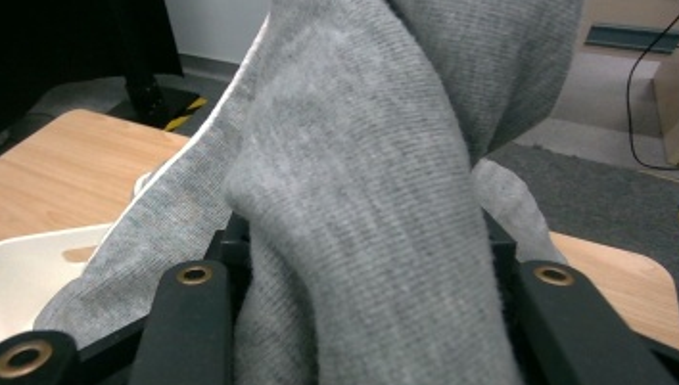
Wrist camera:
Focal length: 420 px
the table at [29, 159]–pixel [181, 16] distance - 1.39 metres
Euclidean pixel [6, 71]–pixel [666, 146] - 2.26 metres
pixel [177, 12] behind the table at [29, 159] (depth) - 1.17 metres
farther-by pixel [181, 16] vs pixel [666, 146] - 0.30 metres
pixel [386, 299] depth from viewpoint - 0.06 metres
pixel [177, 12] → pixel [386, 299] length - 1.96 metres
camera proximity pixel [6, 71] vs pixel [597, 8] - Pixel [597, 8]
